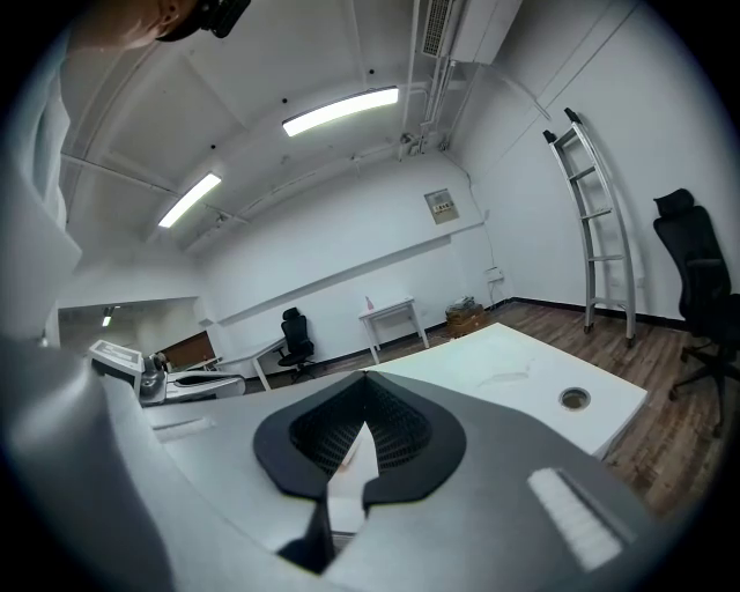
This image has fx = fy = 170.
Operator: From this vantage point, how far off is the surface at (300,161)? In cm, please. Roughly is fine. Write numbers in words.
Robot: One hundred ninety-eight centimetres
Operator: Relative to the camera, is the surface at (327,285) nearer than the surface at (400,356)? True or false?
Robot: False
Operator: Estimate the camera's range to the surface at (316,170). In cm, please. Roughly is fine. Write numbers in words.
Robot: Two hundred four centimetres
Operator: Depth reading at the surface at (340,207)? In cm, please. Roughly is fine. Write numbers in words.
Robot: Two hundred forty-one centimetres
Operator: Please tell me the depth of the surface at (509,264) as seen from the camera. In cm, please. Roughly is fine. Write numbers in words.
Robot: Two hundred nine centimetres
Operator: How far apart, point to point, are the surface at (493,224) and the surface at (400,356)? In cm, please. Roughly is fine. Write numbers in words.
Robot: Two hundred twenty-five centimetres
